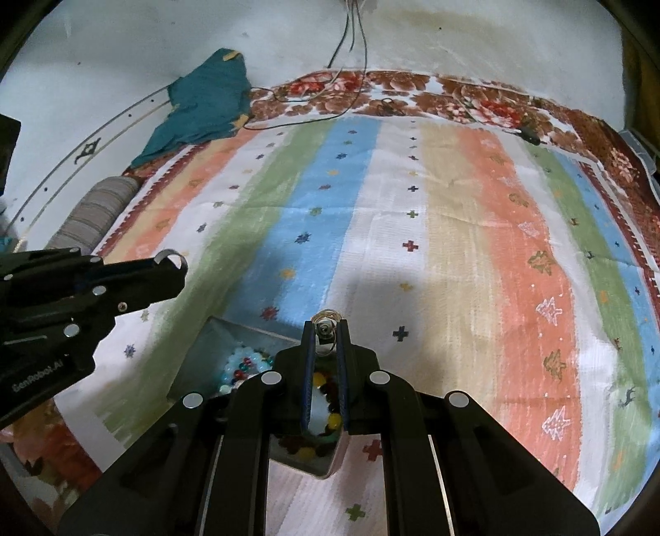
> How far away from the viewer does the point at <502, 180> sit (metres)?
0.361 metres
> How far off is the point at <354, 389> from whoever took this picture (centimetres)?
7.6 centimetres
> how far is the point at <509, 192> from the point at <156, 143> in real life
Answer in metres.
1.029 metres
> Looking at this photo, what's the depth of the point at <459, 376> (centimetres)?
19.6 centimetres
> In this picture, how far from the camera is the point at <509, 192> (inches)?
13.3 inches
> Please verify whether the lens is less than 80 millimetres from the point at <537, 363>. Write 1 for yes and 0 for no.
0
